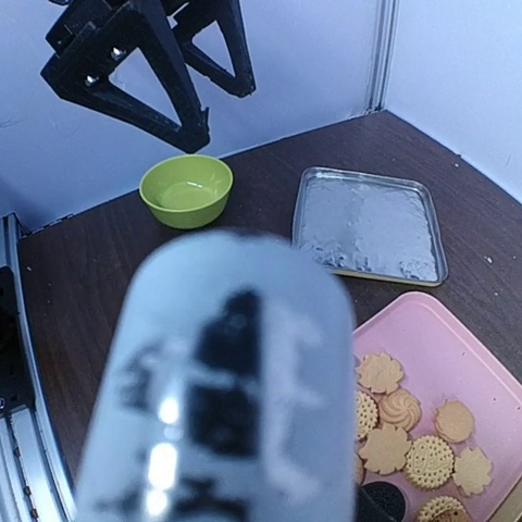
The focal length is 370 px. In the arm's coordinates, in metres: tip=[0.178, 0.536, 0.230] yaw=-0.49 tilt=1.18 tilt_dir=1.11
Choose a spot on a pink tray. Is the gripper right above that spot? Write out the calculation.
Pink tray: at (447, 364)
Where the gripper would land: (246, 512)
Gap right in the picture ≈ 0.203 m
Gap up in the picture ≈ 0.113 m
Picture right, in the arm's axes = (cos(yaw), sin(yaw)) = (cos(-0.49), sin(-0.49)) = (0.882, -0.471)
Picture up, in the arm's axes = (-sin(yaw), cos(yaw)) = (0.471, 0.882)
Move = gap right × picture right + gap up × picture up = 0.203 × (0.882, -0.471) + 0.113 × (0.471, 0.882) = (0.232, 0.004) m
Goal = tip + move = (0.178, 0.536) + (0.232, 0.004) = (0.410, 0.540) m
Length of the move = √(0.232² + 0.004²) = 0.232 m
Lined up (within 0.02 m)? 0.232 ≥ 0.02, so no
